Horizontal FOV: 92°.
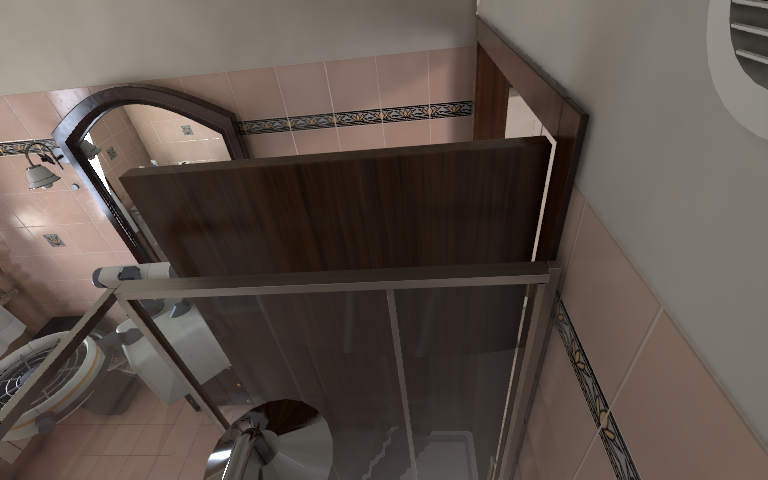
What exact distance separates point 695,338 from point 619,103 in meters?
0.27

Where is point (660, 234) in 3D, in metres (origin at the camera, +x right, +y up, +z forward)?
(0.274, 0.005, 0.369)

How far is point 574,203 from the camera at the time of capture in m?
0.57

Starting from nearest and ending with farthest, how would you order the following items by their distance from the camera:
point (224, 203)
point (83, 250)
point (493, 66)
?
1. point (224, 203)
2. point (493, 66)
3. point (83, 250)

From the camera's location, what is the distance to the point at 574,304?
1.926 ft

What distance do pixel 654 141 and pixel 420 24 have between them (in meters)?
1.20

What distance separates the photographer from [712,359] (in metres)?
0.31

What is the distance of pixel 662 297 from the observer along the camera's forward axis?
371 millimetres

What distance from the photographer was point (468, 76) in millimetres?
1445

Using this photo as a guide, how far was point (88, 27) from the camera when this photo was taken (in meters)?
1.41

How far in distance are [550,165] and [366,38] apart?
160.7 centimetres

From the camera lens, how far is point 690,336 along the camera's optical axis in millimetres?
335

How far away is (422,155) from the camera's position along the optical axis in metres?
0.63

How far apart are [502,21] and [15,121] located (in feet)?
6.76

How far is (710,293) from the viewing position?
0.31 metres

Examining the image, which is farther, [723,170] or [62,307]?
[62,307]

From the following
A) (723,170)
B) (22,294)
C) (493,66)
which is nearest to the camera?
(723,170)

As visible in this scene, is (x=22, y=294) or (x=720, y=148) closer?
(x=720, y=148)

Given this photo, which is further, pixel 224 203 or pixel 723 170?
pixel 224 203

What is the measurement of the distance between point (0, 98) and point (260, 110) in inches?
44.09

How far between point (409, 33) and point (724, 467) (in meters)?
1.43

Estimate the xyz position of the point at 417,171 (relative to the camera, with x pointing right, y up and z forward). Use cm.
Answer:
(5.8, 11.9, 64.5)

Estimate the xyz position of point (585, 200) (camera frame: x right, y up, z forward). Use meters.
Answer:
(0.287, 0.056, 0.530)
